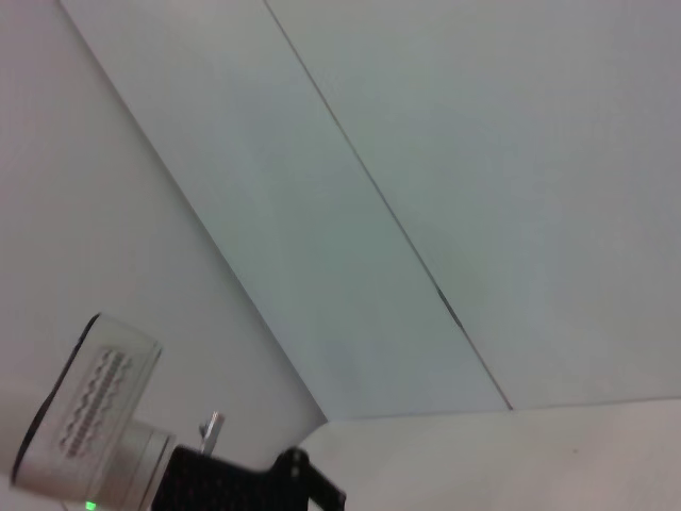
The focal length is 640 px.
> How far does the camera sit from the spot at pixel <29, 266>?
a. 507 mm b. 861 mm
b.
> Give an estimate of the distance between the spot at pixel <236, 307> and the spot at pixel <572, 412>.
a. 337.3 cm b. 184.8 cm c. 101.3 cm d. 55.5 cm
d.
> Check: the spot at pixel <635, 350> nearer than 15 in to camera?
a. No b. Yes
a.
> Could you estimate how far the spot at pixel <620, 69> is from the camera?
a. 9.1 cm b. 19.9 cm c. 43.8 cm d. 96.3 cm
c.
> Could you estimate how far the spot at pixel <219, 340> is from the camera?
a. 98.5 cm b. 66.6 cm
a.
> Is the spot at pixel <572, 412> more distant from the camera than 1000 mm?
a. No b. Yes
a.
